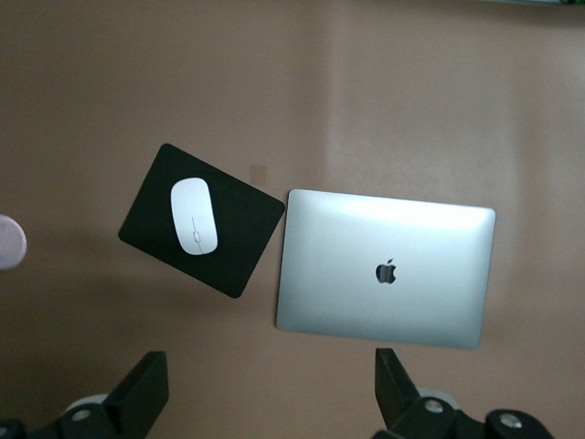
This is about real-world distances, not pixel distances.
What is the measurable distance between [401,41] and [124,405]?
550mm

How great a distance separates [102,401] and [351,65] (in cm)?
50.9

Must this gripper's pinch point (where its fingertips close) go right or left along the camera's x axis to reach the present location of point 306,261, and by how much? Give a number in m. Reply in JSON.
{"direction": "right", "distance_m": 0.027}

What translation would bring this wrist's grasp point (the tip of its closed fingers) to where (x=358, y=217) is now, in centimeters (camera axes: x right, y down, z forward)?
(10.3, -7.1, 35.3)

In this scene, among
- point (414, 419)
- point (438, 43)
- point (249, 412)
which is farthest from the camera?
point (249, 412)

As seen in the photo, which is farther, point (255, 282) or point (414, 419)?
point (255, 282)

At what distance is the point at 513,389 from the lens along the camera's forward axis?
532 millimetres

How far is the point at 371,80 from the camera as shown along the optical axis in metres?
0.512

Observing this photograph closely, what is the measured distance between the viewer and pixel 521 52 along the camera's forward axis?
0.506 meters

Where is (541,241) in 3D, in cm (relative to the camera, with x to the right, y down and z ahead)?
(36.4, 2.7, 51.9)

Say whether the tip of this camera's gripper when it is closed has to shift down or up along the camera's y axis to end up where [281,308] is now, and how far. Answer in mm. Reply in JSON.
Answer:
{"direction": "down", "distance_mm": 64}

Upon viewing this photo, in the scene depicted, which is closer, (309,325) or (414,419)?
(414,419)

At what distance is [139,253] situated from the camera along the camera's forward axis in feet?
1.747

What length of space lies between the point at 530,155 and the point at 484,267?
0.176 metres

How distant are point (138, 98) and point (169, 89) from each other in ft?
0.159

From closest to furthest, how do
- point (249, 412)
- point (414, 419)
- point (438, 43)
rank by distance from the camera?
point (414, 419)
point (438, 43)
point (249, 412)

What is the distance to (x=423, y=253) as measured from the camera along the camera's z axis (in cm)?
51.8

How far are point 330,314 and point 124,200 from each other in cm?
35.1

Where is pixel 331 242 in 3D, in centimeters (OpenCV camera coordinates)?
(5.3, 2.8, 52.0)

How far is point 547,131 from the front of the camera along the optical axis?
1.675 ft

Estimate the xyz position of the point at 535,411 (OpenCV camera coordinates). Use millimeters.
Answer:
(364, 284, 533)

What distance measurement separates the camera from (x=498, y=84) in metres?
0.509

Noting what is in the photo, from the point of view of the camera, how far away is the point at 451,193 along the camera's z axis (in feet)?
1.701

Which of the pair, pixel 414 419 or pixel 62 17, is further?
pixel 62 17

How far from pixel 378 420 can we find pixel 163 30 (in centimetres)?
66.7

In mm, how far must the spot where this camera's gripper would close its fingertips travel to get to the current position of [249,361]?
406

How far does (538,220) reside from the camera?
1.699 ft
